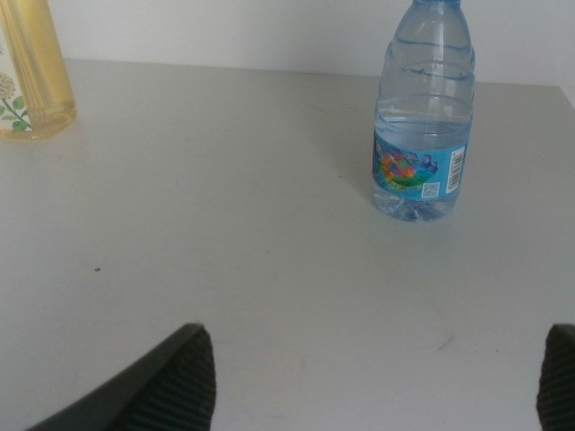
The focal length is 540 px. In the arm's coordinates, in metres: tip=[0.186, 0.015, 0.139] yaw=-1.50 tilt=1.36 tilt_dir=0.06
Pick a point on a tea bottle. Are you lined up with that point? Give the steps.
Tea bottle: pixel (17, 72)
Going straight down, the gripper lands: below the image
Offset right in the image ≈ -0.268 m
Offset up in the image ≈ 0.337 m
Image right, in the arm's axes = (cos(yaw), sin(yaw)) = (cos(-1.50), sin(-1.50)) = (0.071, -0.997)
Image up, in the arm's axes = (-sin(yaw), cos(yaw)) = (0.997, 0.071)
Move = offset right × image right + offset up × image up = -0.268 × (0.071, -0.997) + 0.337 × (0.997, 0.071) = (0.317, 0.291) m
Goal = tip + move = (0.186, 0.015) + (0.317, 0.291) = (0.503, 0.306) m
Distance to move = √(0.317² + 0.291²) = 0.430 m
Lined up (within 0.02 m)? 0.430 ≥ 0.02, so no
